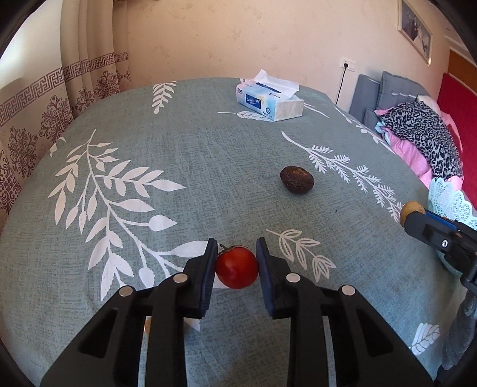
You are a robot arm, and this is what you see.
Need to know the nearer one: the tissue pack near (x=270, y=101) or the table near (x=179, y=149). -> the table
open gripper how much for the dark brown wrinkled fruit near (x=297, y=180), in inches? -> 1.5 in
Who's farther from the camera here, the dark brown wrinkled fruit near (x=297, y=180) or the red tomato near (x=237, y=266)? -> the dark brown wrinkled fruit
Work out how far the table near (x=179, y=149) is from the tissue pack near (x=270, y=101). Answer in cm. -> 19.0 cm
